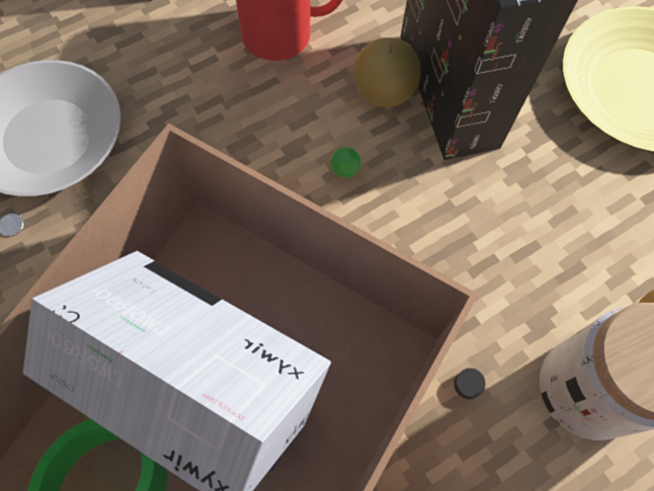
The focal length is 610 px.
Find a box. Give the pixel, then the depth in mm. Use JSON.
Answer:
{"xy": [483, 44], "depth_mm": 454}

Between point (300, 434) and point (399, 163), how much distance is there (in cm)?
27.0

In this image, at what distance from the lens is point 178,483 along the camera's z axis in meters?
0.47

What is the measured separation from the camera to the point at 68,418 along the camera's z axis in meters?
0.49

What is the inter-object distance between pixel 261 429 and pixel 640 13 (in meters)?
0.59

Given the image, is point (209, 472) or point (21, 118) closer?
point (209, 472)

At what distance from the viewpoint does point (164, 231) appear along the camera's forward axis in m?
0.54

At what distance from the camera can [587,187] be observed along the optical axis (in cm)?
58.7

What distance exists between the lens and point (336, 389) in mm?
504

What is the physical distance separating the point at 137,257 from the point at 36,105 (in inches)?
10.49

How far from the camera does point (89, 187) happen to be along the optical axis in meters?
0.58

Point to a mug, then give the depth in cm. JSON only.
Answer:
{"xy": [279, 6], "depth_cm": 57.2}

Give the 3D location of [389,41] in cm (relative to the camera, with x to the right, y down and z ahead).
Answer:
(5.8, -19.0, 57.8)

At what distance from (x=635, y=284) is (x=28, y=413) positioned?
527mm

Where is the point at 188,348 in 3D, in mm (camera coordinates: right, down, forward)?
(-85, 63, 372)

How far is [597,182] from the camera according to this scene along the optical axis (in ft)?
1.93

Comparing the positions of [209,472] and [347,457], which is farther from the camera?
[347,457]

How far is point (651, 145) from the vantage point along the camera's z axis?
0.58 meters

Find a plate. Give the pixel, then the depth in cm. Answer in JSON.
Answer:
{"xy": [650, 79], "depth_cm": 63.3}
